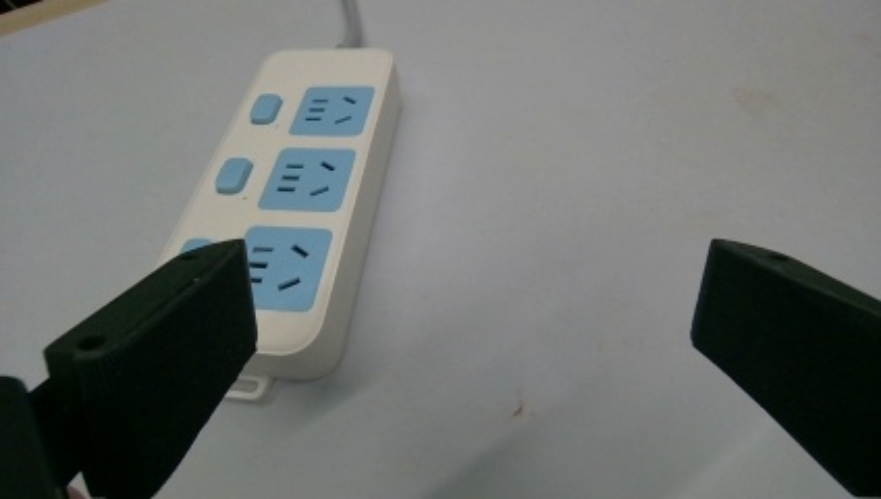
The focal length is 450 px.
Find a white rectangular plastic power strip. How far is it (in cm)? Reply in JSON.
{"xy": [302, 198], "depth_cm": 17.8}
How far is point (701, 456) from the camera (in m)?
0.146
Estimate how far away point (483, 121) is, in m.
0.239
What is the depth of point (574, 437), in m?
0.152
